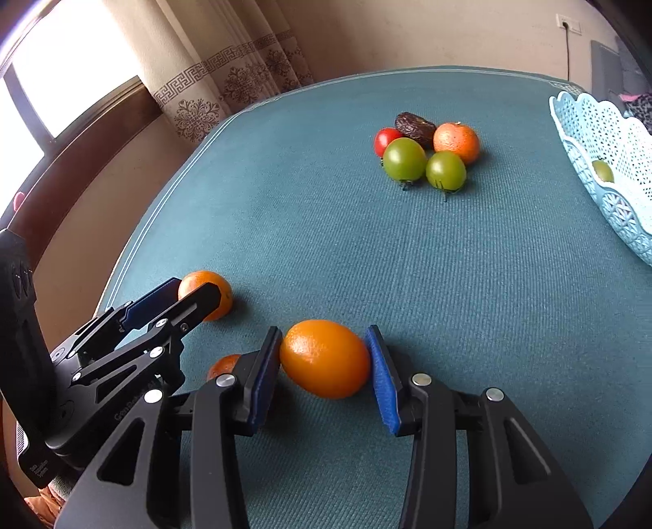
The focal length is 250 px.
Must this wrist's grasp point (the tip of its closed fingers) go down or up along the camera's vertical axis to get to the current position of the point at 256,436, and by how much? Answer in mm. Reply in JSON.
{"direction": "down", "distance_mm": 64}

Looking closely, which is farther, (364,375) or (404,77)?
(404,77)

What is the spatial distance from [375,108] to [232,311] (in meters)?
0.287

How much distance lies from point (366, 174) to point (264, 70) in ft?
2.951

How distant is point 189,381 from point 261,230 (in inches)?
5.44

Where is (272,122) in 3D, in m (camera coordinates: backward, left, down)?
(-0.343, 0.080, -0.232)

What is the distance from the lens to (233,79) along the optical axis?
1.836 feet

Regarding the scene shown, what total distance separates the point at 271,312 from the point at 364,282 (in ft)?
0.211

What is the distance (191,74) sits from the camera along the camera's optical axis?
42.4 centimetres

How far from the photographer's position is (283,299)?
0.545 ft

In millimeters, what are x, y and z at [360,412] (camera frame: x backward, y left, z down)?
(-114, -19, 74)

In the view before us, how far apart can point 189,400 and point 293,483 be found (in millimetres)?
86

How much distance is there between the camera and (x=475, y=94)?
0.229 meters

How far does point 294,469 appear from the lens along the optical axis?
0.347 feet

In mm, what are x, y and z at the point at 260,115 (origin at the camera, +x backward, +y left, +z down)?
(-390, 116, -285)

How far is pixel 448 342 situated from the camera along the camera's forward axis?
116 millimetres

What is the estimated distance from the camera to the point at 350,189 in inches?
7.82

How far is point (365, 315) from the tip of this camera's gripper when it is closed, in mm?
27

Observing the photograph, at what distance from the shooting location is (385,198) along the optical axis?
180mm

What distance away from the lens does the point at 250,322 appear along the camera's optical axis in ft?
0.545

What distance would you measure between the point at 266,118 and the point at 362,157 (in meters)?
0.256

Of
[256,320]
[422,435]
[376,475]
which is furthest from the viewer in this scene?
[256,320]

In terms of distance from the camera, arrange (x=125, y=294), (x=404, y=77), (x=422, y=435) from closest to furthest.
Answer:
1. (x=422, y=435)
2. (x=125, y=294)
3. (x=404, y=77)

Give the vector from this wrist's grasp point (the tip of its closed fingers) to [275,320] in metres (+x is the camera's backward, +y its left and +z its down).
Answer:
(-0.030, 0.032, -0.003)

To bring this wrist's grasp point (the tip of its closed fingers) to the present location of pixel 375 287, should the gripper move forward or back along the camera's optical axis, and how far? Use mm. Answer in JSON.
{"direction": "forward", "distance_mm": 19}

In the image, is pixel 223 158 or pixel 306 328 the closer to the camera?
pixel 306 328
